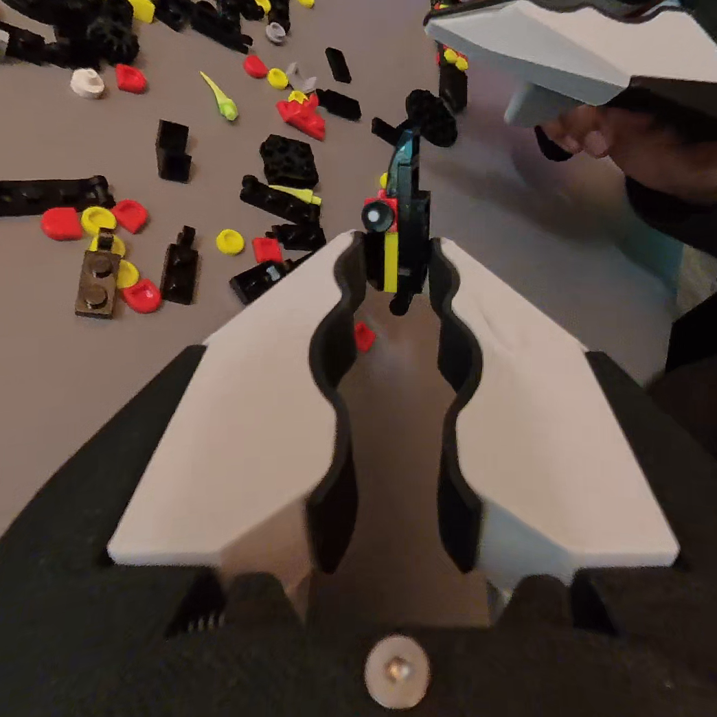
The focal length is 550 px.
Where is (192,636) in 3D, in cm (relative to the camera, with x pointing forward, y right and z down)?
(5.8, -1.5, 2.6)

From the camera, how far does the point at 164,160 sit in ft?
0.528

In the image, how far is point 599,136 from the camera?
23.4 cm

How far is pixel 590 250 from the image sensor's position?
12.66 inches

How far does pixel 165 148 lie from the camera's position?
16.4 cm

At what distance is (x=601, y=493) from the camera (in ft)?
0.232

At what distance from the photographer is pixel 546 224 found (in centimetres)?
29.8

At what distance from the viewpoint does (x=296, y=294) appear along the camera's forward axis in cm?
10.9

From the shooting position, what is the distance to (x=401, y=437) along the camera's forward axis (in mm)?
186

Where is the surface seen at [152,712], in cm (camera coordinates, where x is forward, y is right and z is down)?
(5.3, -1.7, 3.0)

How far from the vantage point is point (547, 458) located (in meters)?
0.075
